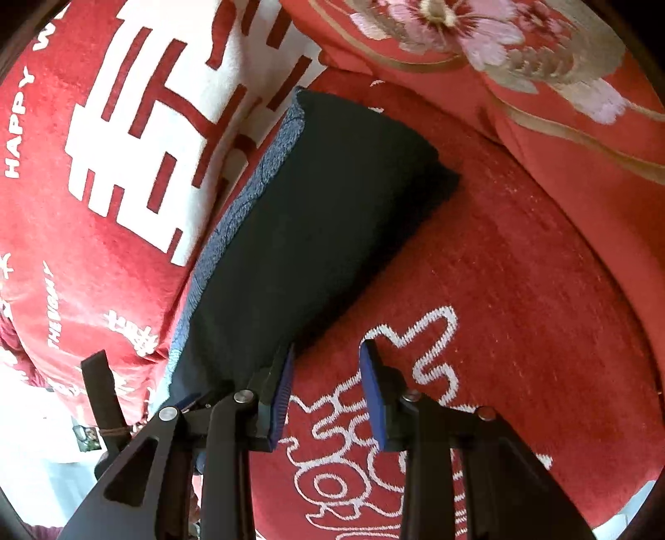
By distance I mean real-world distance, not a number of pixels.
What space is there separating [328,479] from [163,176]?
33.5 cm

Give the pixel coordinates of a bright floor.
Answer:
(42,457)

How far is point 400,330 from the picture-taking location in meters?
0.126

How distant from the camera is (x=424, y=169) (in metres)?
0.110

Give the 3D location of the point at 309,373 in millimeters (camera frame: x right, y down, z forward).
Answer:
(-12, 60, 166)

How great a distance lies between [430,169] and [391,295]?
0.223ft

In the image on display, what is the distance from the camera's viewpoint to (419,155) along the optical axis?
107 millimetres

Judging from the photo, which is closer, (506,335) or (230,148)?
(506,335)

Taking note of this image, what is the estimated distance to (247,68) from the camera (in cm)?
18.2

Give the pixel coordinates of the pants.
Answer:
(324,216)

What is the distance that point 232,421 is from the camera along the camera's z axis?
0.066 m

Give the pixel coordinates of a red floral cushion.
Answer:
[520, 62]

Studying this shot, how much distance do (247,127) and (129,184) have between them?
159mm

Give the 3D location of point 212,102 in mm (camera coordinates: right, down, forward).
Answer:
(-117, -185, 194)

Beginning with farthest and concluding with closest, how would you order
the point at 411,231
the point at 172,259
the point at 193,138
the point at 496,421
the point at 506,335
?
the point at 172,259 > the point at 193,138 > the point at 411,231 > the point at 506,335 > the point at 496,421

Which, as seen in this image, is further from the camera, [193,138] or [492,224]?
[193,138]

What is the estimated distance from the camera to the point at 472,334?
10.1 centimetres

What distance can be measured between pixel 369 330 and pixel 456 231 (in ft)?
0.229

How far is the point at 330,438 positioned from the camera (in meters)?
0.148

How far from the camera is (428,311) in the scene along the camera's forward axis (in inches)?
4.62
